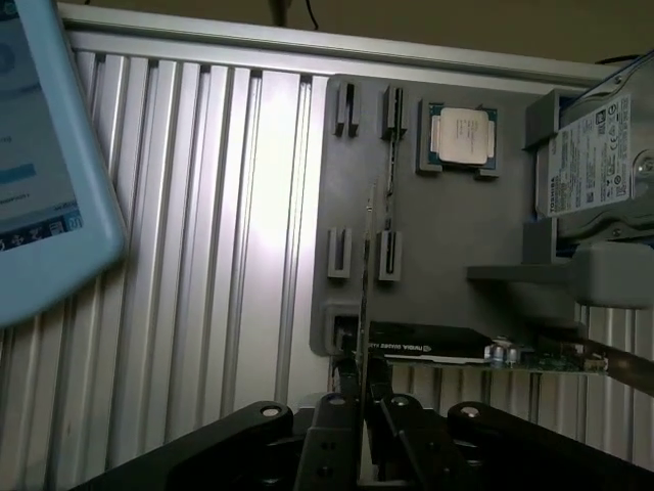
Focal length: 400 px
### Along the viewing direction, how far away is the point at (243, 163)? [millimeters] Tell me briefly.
Depth: 310 mm.

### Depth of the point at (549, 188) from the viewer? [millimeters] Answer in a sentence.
Its depth is about 290 mm.

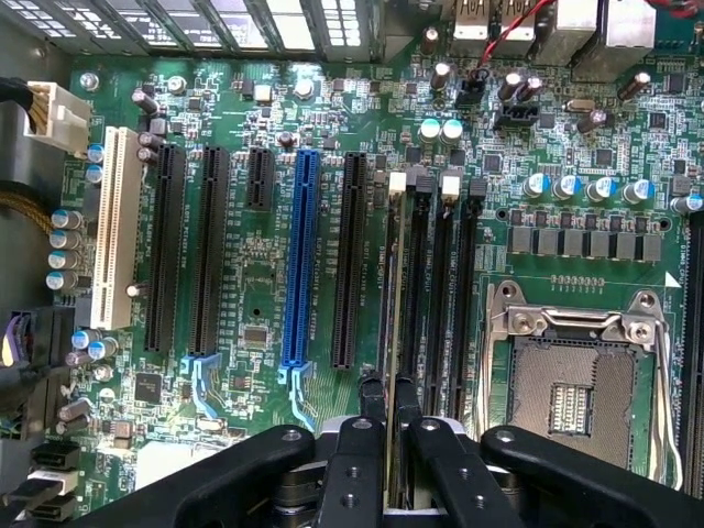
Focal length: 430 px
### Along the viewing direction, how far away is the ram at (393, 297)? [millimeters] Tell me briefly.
Depth: 182 mm.

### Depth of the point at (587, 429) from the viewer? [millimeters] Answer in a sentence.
Its depth is about 176 mm.

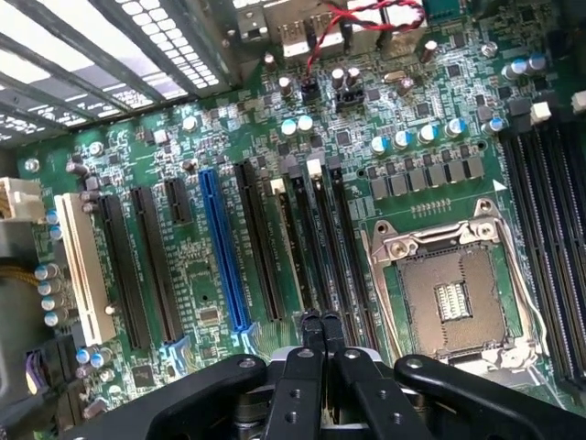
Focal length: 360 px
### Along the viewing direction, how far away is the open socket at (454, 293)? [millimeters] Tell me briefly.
Depth: 195 mm.

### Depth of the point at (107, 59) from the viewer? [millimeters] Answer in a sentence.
Its depth is about 148 mm.

